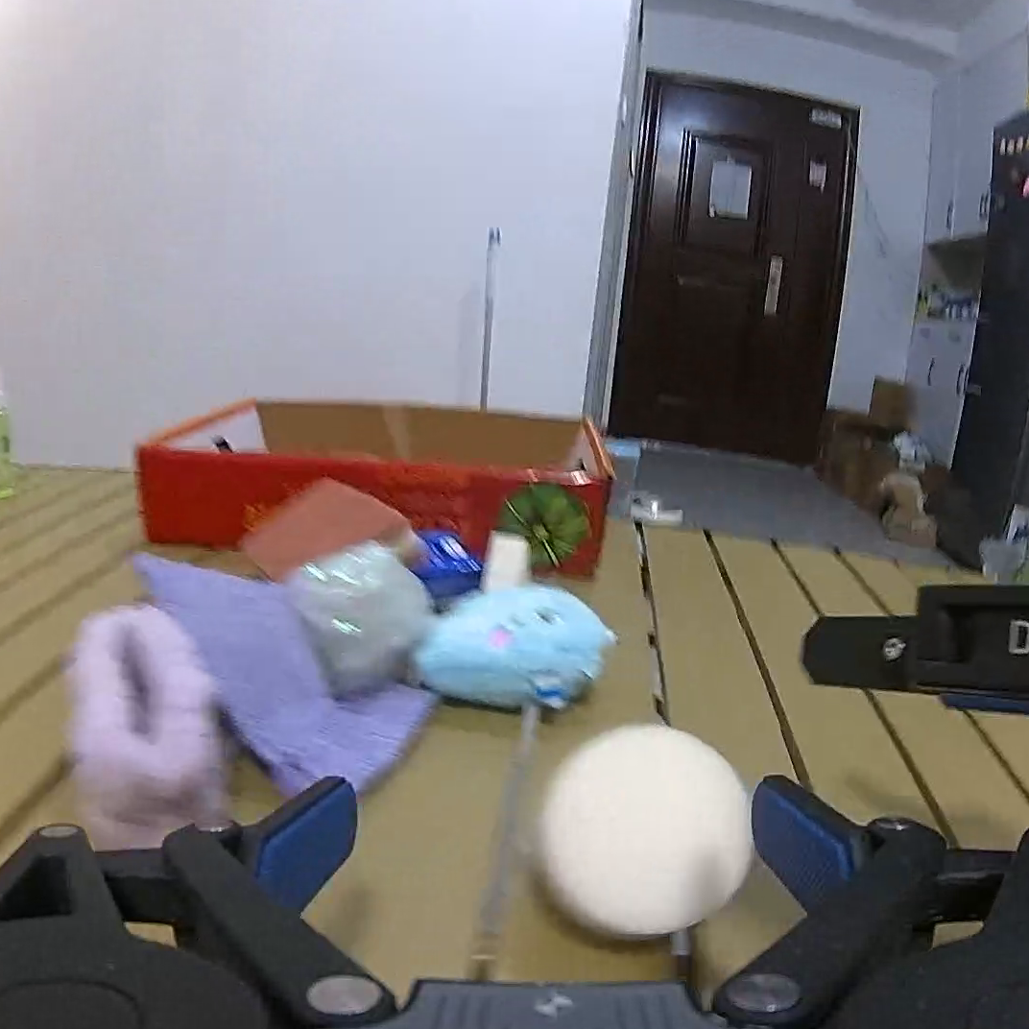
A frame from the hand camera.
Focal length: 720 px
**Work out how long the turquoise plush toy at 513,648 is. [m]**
I'd put the turquoise plush toy at 513,648 at 0.083 m.

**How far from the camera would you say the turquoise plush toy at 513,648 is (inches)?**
It's 11.6 in away.

